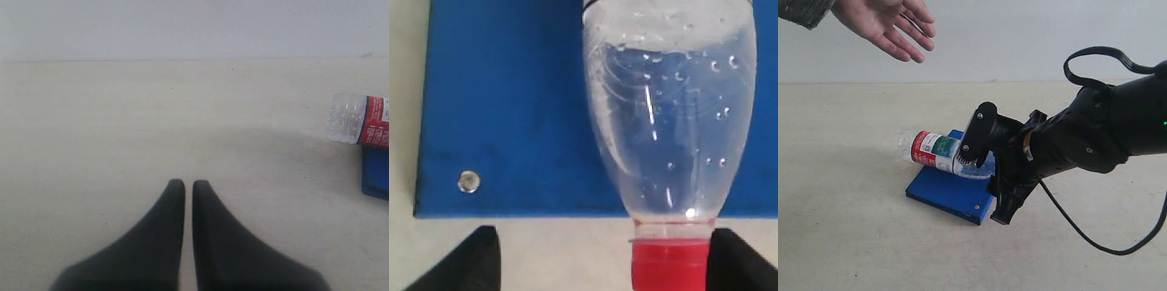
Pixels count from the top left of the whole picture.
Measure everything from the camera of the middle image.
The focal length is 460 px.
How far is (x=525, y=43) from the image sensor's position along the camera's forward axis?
19.0 centimetres

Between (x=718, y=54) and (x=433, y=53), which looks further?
(x=433, y=53)

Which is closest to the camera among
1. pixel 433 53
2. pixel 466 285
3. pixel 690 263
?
pixel 466 285

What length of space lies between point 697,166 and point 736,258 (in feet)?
0.19

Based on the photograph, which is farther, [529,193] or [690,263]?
[529,193]

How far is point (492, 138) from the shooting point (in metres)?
0.18

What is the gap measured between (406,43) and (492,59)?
3.9 cm

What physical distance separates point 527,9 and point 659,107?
7.8cm

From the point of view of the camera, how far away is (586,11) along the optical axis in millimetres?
167

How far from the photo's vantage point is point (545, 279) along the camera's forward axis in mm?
200

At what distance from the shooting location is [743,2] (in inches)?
6.09

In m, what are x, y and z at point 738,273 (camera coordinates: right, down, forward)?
(0.032, 0.026, 0.093)

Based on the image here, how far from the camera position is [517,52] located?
7.42 inches

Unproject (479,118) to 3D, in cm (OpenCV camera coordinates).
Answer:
(-4.0, -1.0, 18.0)

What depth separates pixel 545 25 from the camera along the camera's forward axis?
19.4 centimetres

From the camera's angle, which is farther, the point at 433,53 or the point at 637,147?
the point at 433,53

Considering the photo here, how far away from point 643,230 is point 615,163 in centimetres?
2.5

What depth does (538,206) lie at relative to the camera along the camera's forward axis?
0.595 feet

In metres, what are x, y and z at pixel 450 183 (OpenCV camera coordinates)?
(-0.049, 0.014, 0.173)

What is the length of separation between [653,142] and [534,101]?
0.06m

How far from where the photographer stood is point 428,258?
0.19 meters

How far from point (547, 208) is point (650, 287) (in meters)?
0.05

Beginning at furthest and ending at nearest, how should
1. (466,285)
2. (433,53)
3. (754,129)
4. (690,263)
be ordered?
1. (754,129)
2. (433,53)
3. (690,263)
4. (466,285)
